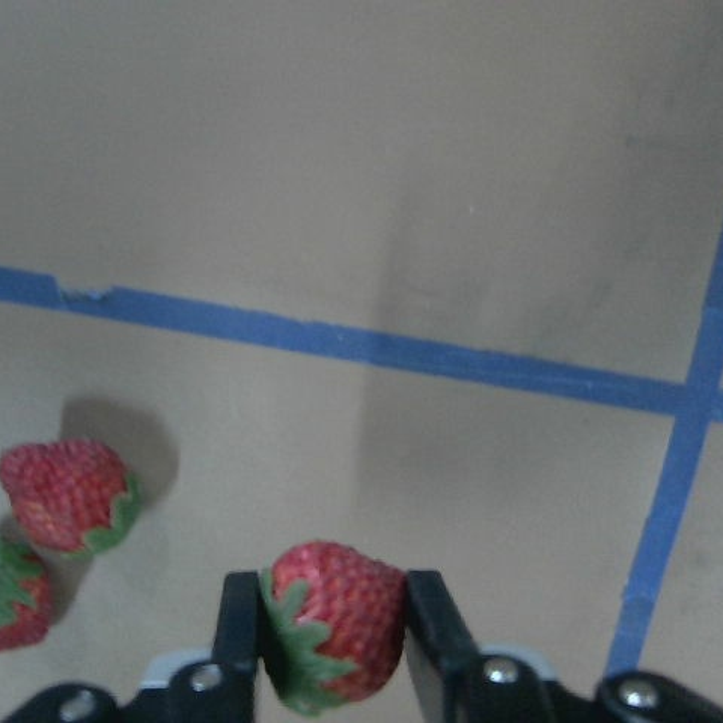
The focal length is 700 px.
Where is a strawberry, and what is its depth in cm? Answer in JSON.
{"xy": [332, 598], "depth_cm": 13.9}
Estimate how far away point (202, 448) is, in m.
0.21
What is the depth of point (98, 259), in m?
0.20
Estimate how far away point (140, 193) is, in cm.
19.6
